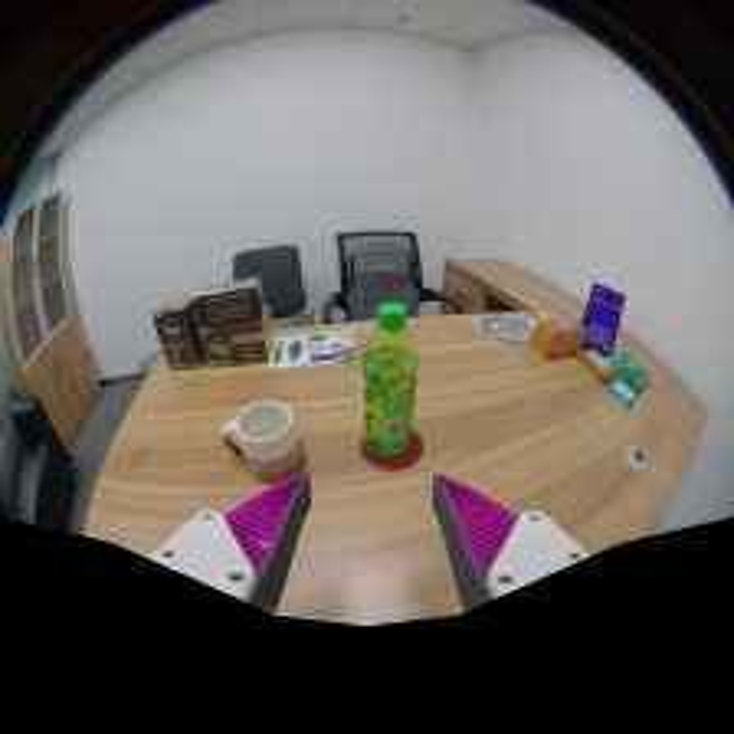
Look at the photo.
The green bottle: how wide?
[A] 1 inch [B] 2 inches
B
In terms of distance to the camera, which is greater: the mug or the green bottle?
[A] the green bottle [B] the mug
B
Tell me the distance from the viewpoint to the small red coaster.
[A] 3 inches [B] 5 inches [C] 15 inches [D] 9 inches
C
